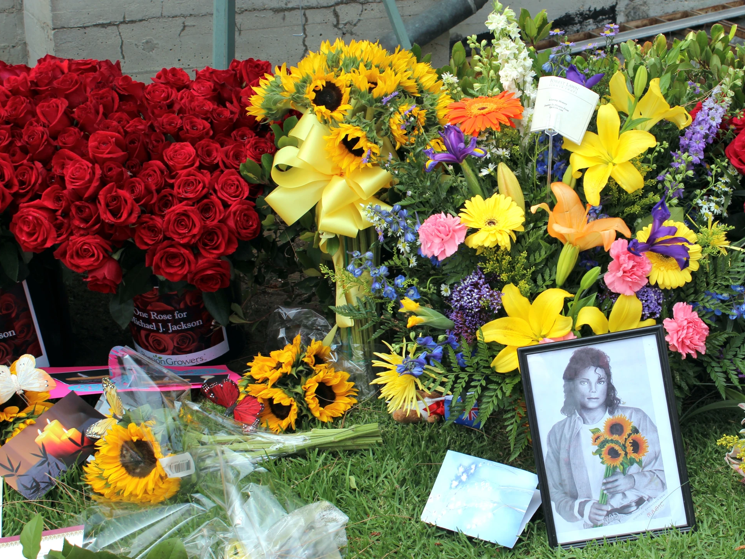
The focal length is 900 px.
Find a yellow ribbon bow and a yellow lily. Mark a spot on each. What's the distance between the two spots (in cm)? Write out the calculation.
Yellow ribbon bow: pixel (322, 183), depth ≈ 157.0 cm
Yellow lily: pixel (608, 154), depth ≈ 140.5 cm
Difference in the image plane ≈ 47.6 cm
Depth difference = 157.0 - 140.5 = 16.5 cm
Straight-line distance = √(difference in the image plane² + depth difference²) = √(47.6² + 16.5²) = 50.4 cm
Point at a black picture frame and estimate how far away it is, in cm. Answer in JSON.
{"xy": [671, 416], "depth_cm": 134.7}
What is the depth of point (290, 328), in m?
1.75
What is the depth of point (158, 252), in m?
1.50
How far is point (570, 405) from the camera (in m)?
1.34
